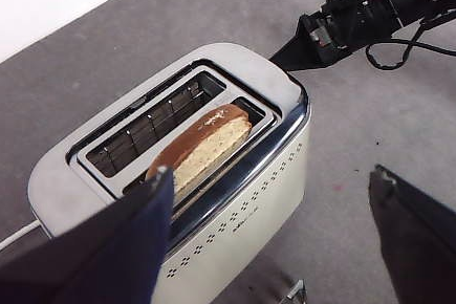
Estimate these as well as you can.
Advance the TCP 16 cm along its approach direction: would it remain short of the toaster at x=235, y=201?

Yes.

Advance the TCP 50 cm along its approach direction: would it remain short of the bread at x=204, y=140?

No.

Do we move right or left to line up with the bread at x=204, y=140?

Left.

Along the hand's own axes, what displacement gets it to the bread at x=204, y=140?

5.4 cm to the left / 10.0 cm down / 22.1 cm forward.

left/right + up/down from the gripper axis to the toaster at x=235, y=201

3.2 cm to the left / 16.0 cm down.

